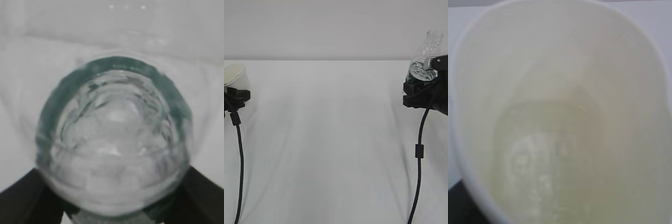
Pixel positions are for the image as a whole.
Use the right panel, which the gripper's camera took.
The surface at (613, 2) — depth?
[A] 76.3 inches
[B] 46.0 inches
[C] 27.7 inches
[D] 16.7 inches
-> D
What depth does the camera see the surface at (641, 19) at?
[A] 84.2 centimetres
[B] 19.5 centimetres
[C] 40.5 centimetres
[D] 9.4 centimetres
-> C
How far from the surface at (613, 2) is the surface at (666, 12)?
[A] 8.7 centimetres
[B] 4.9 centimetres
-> A
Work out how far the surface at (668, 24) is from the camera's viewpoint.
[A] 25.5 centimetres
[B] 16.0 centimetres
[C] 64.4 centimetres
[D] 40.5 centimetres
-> D
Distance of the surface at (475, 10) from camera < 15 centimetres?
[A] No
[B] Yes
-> A
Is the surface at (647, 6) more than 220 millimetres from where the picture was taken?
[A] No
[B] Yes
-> B
